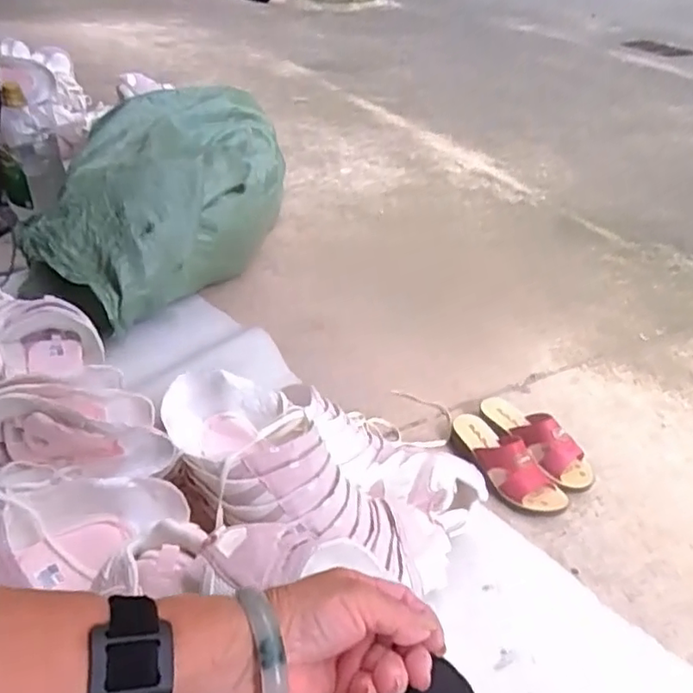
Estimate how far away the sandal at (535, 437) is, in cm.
107.5
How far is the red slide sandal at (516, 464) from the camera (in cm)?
102.4
